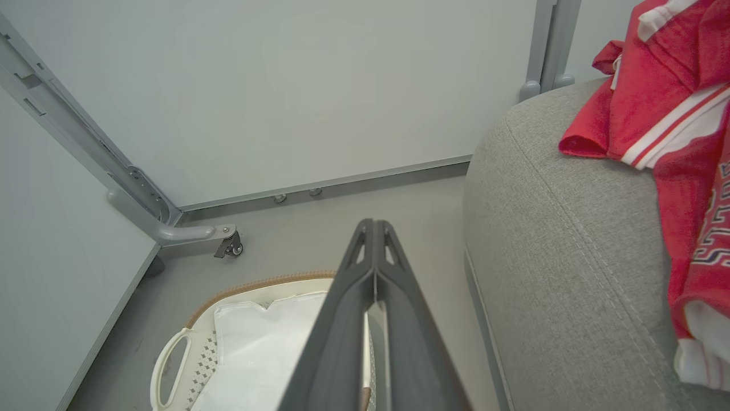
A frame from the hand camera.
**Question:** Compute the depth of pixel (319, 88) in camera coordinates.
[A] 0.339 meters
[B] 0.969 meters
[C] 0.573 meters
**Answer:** C

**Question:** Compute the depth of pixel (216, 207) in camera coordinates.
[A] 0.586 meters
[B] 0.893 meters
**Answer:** B

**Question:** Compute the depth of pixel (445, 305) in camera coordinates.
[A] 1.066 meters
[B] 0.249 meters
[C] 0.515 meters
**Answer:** C

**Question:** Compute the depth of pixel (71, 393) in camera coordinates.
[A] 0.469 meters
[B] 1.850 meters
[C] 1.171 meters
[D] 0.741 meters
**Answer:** A

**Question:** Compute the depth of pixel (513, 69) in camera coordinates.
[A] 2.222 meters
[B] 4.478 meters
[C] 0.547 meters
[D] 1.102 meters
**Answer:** C

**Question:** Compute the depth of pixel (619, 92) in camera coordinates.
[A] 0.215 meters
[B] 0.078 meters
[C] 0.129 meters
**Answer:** A

